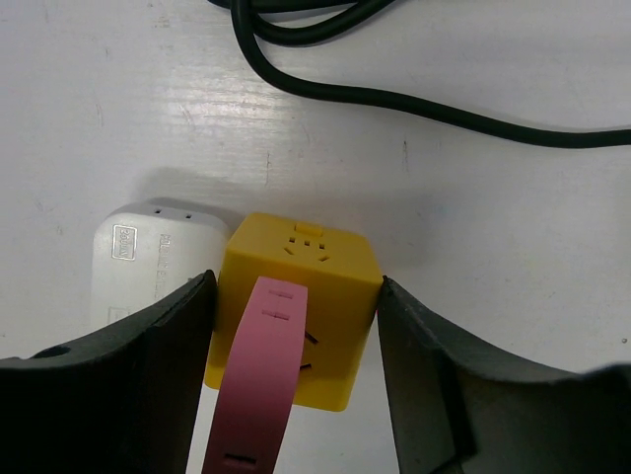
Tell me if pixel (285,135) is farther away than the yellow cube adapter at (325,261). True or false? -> true
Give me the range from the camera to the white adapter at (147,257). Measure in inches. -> 6.4 in
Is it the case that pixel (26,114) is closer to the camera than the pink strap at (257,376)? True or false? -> false
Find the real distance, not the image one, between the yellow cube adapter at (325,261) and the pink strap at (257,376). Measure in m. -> 0.057 m
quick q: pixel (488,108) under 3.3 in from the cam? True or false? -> false
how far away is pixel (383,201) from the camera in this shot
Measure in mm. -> 188 mm
